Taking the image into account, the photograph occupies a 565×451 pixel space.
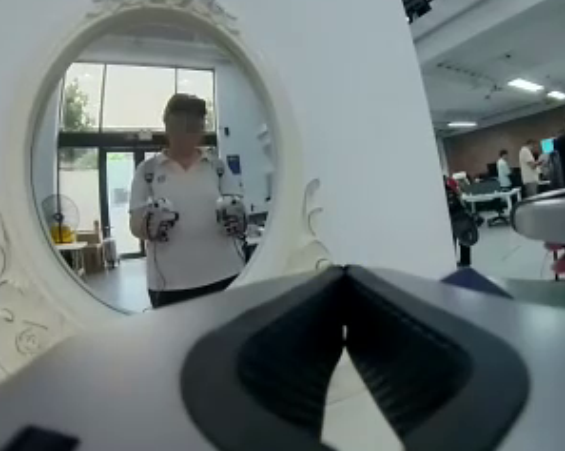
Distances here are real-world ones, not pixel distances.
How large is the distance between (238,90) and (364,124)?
0.33 meters

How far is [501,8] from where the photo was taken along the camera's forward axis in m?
1.44

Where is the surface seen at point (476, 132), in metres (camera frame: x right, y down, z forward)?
(3.795, -1.625, 4.618)

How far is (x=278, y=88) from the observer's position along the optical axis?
54.7 centimetres

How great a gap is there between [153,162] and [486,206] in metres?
5.67

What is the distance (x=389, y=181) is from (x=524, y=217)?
1.885 feet

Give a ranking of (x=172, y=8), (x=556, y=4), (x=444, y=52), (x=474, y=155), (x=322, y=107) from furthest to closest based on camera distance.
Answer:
(x=474, y=155) > (x=444, y=52) > (x=556, y=4) > (x=322, y=107) > (x=172, y=8)

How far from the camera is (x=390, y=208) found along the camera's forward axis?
72.5cm

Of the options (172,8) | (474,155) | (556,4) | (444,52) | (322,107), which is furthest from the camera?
(474,155)

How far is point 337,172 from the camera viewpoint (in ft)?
2.08

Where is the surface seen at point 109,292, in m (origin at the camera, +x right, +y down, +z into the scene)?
(-0.283, 0.122, 0.475)

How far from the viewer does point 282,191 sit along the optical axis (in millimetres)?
572

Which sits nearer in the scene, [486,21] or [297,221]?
[297,221]

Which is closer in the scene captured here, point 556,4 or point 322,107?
point 322,107

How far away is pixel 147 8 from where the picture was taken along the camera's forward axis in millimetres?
418

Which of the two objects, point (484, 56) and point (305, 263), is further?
point (484, 56)

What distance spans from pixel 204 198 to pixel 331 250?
0.28 metres

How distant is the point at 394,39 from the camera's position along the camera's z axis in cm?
74.7

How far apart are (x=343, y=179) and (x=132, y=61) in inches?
19.76

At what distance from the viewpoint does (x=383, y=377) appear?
0.10m

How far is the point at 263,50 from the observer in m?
0.53

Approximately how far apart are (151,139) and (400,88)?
2.304ft

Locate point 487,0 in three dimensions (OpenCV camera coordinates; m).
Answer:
(1.721, -1.789, 1.501)
